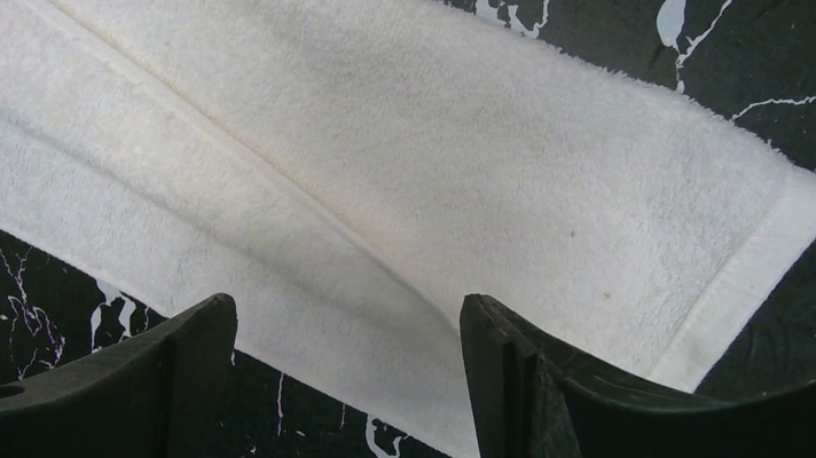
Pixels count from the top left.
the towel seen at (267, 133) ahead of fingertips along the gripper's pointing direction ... 7cm
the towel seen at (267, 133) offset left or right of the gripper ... Left by 3cm
